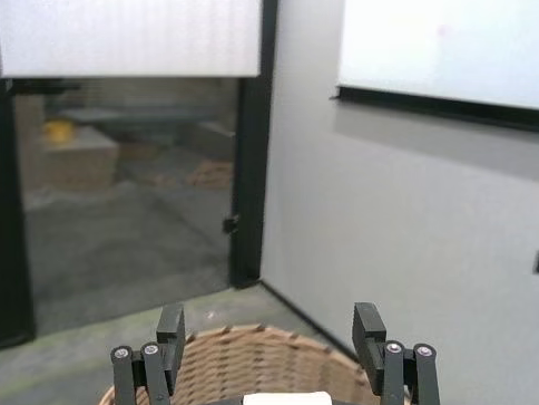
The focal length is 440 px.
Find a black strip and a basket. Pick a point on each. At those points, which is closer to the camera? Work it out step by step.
Black strip: pixel (255, 90), depth ≈ 190.6 cm
Basket: pixel (233, 360), depth ≈ 47.5 cm
Compare the depths: 47.5 < 190.6
Closer: basket
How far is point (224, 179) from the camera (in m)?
2.014
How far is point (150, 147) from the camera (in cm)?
178.5
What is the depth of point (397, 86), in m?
1.377
